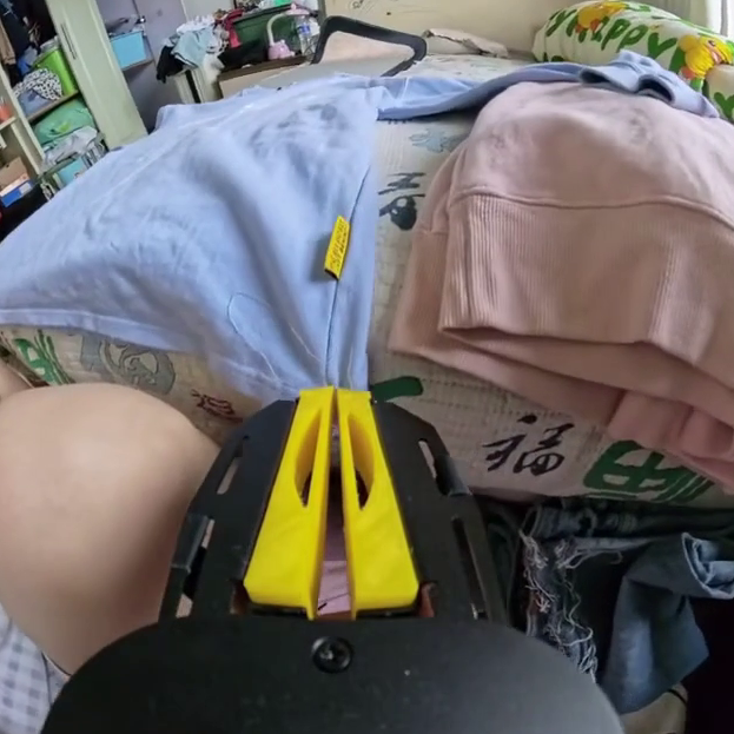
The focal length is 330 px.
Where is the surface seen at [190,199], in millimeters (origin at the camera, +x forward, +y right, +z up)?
(240, -146, 145)

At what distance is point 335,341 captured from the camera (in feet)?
0.657

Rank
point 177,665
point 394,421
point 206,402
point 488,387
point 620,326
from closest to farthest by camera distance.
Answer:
point 177,665 → point 394,421 → point 620,326 → point 488,387 → point 206,402

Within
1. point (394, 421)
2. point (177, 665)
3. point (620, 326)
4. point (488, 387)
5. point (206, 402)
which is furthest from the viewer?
point (206, 402)

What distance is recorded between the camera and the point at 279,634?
1.66 inches

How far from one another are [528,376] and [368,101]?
0.399 meters

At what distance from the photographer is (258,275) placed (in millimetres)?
213

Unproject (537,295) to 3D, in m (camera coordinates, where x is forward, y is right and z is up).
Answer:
(0.163, 0.090, 0.039)

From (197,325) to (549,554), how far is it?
0.365m

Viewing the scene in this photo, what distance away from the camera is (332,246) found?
0.663 feet

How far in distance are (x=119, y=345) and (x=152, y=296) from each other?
9.7 cm

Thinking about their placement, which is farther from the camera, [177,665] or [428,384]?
[428,384]

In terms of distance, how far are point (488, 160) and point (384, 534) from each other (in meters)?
0.204

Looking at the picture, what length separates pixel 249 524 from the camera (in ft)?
0.217

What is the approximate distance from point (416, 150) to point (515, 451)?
0.967 ft

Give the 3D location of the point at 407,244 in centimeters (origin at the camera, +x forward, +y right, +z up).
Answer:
(21.2, 2.7, 8.0)

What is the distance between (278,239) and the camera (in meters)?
0.208

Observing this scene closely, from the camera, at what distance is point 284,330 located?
209 mm

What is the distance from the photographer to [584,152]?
0.147 m

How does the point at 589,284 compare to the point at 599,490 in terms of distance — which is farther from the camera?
the point at 599,490

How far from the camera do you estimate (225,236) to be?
217 mm

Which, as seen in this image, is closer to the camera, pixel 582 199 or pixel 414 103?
pixel 582 199

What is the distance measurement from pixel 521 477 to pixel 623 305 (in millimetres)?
151
